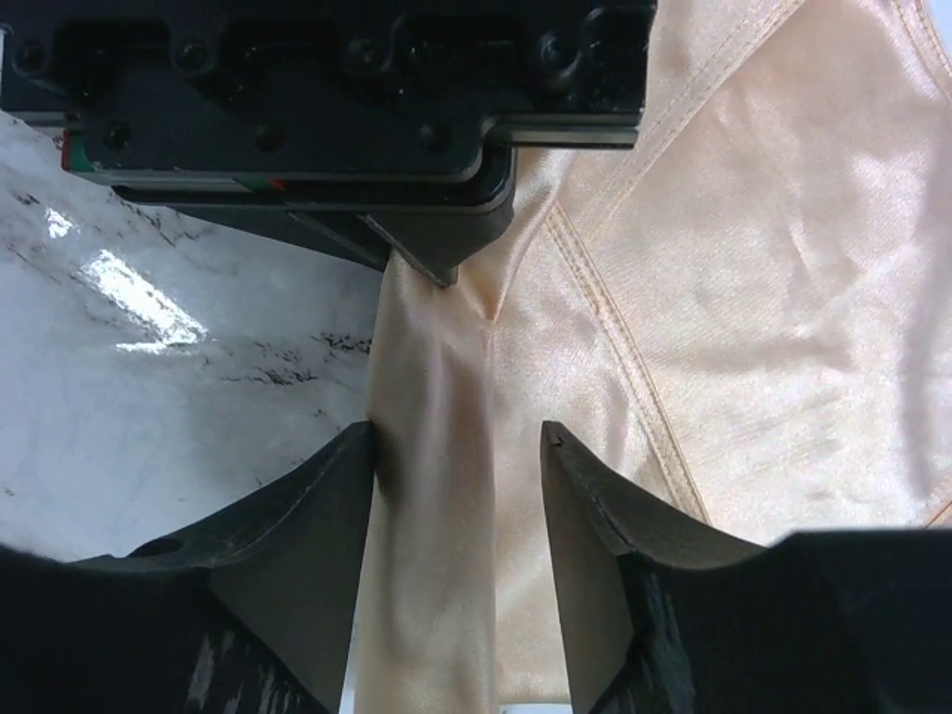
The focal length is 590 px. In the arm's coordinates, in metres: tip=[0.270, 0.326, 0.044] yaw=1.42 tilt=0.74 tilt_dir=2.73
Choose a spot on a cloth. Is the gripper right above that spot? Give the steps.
Cloth: at (719, 298)
Spot straight below the gripper: (454, 434)
Gap right in the picture: about 0.093 m
Gap up in the picture: about 0.031 m
Picture right, in the arm's axes = (cos(yaw), sin(yaw)) = (cos(1.42), sin(1.42)) = (0.150, 0.989)
Picture up, in the arm's axes = (-sin(yaw), cos(yaw)) = (-0.989, 0.150)
Move = gap right * picture right + gap up * picture up = 0.093 * (0.150, 0.989) + 0.031 * (-0.989, 0.150) = (-0.017, 0.097) m
Goal = tip + move = (0.270, 0.326) + (-0.017, 0.097) = (0.253, 0.423) m
Length of the move = sqrt((-0.017)^2 + 0.097^2) = 0.098 m
Lined up (within 0.02 m)? 0.098 >= 0.02, so no
